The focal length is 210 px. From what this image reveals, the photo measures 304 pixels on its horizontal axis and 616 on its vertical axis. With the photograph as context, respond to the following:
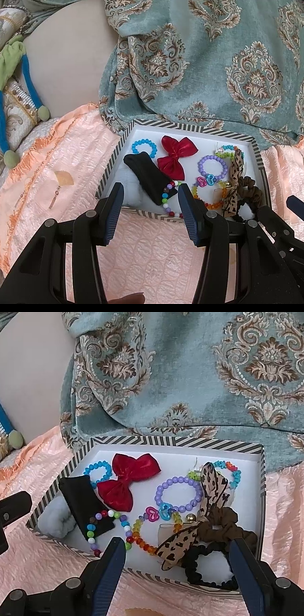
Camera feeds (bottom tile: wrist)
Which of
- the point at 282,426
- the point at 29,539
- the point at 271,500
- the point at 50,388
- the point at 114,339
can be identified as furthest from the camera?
the point at 50,388

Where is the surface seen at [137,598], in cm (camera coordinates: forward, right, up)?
(19.3, -2.0, -14.5)

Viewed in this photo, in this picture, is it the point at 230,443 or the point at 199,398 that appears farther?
the point at 199,398

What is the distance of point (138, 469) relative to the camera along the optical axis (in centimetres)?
33.2

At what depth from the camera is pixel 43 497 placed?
0.315 meters

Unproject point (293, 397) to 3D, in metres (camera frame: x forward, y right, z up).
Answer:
(0.296, 0.247, 0.128)

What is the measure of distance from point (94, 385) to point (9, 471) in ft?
1.153

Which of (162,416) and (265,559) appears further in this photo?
(162,416)

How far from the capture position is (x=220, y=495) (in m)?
0.250

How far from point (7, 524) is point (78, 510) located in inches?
6.25

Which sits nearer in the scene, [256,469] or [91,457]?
[256,469]

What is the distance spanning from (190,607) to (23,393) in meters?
0.751

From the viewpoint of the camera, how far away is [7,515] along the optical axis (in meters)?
0.118

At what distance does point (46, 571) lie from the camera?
23.7 centimetres

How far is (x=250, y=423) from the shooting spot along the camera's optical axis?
340 millimetres

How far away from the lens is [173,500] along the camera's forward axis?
28.9cm

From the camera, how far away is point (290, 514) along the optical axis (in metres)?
0.208

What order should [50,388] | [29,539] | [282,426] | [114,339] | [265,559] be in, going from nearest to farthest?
[265,559], [29,539], [282,426], [114,339], [50,388]

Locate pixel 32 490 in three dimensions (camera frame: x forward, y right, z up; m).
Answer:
(0.406, -0.267, -0.050)

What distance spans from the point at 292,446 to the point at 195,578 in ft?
0.887

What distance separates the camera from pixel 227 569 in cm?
19.3

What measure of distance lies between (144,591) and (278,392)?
378 millimetres

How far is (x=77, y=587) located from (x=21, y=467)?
0.526 meters
